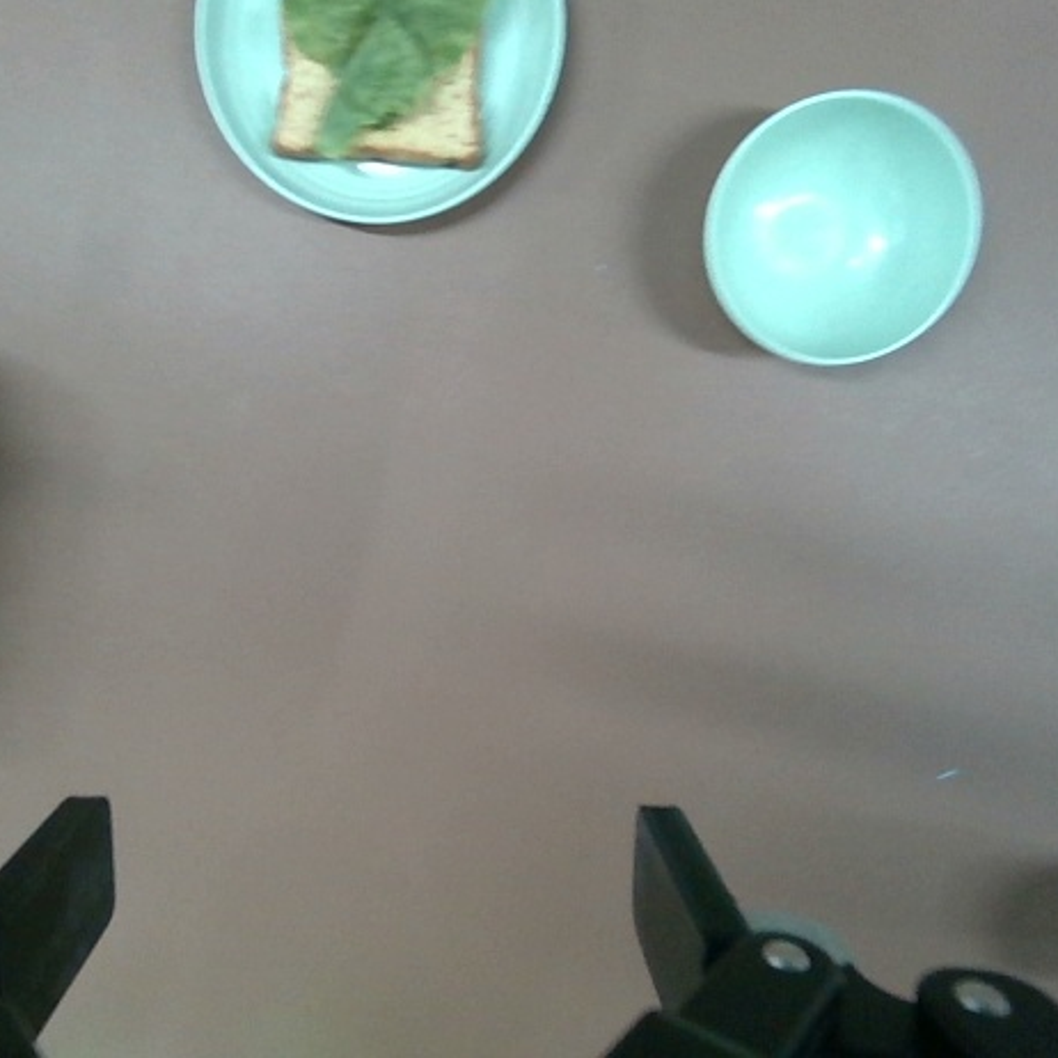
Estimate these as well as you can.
how wide the light blue cup is? (Unit: cm) Approximately 13.6 centimeters
the depth at the light blue cup? (Unit: cm) Approximately 48.6 centimeters
